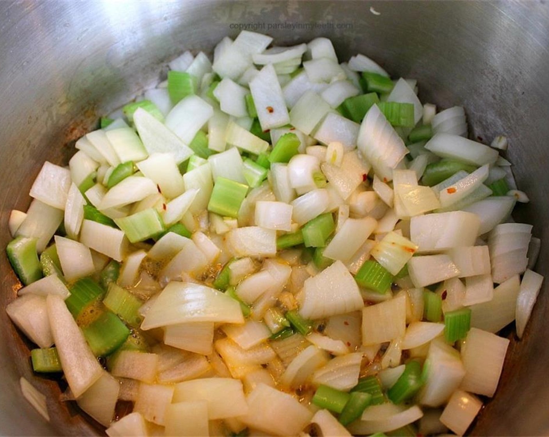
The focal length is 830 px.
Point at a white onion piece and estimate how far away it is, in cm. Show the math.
Pixel: (71, 347)
Edges: (52, 294), (87, 388)
Apparent span = sqrt((87 - 52)^2 + (388 - 294)^2) = 100 px
Actual span: about 3.9 cm
Depth = focal length * actual span / apparent span = 830 * 3.9 / 100 = 32.4 cm
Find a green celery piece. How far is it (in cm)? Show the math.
Pixel: (443, 171)
Edges: (422, 177), (475, 165)
Apparent span = sqrt((475 - 422)^2 + (177 - 165)^2) = 54 px
Actual span: about 2.4 cm
Depth = focal length * actual span / apparent span = 830 * 2.4 / 54 = 36.9 cm
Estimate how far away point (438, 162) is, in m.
0.36
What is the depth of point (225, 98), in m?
0.38
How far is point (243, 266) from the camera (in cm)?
34.4
